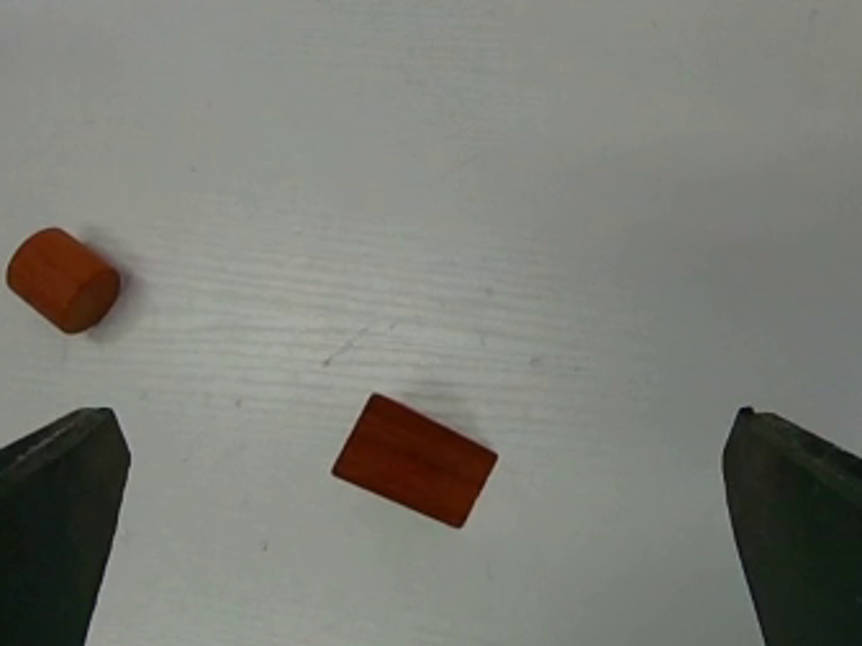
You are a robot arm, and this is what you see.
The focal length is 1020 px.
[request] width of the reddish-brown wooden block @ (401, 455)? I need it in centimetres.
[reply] 2.9
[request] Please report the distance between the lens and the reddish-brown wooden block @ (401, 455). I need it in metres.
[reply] 0.328
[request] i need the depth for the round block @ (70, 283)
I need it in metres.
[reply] 0.355
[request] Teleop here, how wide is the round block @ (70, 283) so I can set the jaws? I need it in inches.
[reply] 1.5
